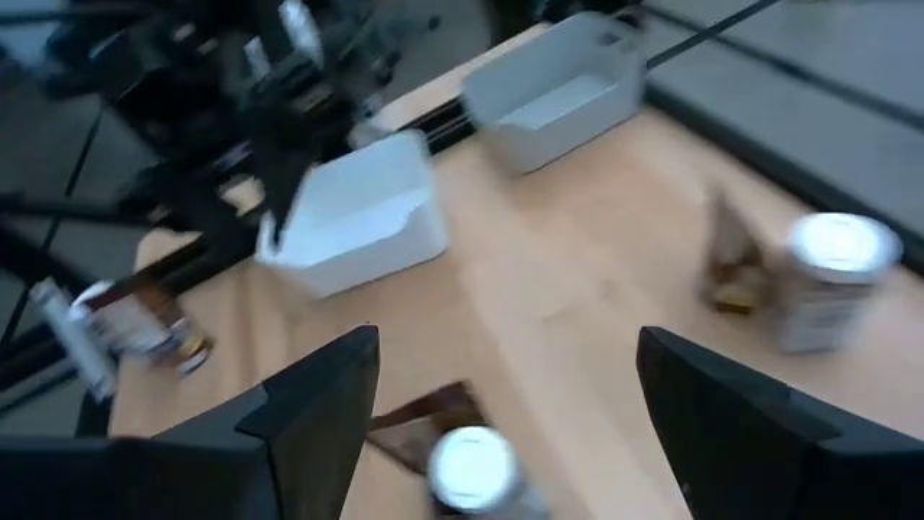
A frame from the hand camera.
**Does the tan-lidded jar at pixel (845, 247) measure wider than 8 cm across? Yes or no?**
No.

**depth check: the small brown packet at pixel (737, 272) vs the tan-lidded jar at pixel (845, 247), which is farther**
The small brown packet, it's more distant.

